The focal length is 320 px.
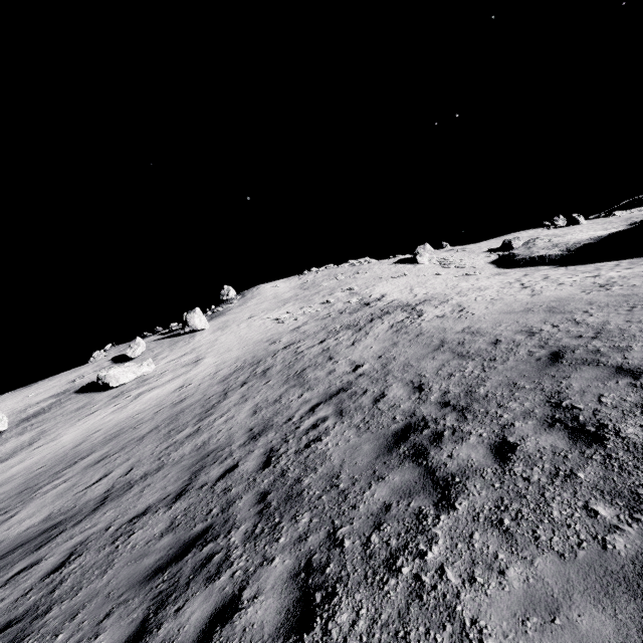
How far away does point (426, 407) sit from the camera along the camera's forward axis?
712cm

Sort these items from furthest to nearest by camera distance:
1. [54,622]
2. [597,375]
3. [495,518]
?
[597,375], [54,622], [495,518]

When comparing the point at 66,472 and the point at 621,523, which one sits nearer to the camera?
the point at 621,523

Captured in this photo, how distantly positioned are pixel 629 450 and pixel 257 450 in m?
6.95

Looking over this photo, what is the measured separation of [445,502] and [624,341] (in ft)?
19.5

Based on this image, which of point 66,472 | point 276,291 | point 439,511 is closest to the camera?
point 439,511

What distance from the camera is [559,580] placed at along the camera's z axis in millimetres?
2672

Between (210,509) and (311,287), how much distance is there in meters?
43.7

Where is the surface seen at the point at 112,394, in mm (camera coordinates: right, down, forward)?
(-14110, 4906, 21656)

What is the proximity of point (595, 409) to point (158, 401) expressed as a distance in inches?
723

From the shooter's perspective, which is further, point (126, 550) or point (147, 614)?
point (126, 550)

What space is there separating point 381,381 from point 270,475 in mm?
4515

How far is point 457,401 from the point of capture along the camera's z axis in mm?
6840

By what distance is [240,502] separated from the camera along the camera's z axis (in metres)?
5.97

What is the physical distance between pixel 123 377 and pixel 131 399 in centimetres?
403

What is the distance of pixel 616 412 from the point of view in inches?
179

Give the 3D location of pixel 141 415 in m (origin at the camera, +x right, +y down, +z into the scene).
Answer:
(-9.01, 4.69, 16.06)

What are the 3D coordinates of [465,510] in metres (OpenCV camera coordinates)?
(1.69, 2.22, 3.78)

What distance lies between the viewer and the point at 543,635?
2342 mm

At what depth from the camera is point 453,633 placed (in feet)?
8.40

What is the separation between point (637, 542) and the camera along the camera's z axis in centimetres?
275

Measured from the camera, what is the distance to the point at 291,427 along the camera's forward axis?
8.73 metres

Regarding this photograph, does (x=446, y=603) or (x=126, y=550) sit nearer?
(x=446, y=603)
